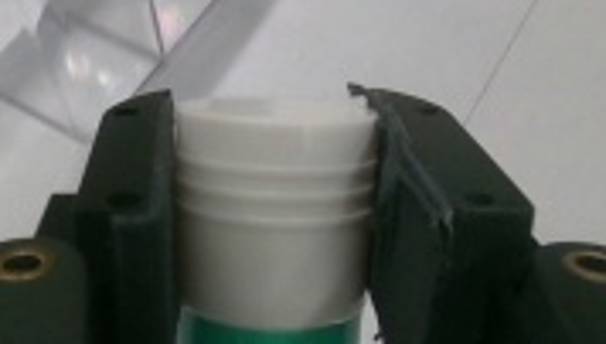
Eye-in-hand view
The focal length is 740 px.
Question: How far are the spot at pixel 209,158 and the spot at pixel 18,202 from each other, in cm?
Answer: 16.4 cm

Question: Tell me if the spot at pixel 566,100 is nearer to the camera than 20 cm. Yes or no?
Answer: No

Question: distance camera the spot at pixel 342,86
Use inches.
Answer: 10.4 in

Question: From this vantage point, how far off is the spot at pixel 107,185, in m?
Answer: 0.085 m

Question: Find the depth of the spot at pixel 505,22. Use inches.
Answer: 11.0 in

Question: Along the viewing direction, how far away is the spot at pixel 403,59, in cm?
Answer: 27.1 cm

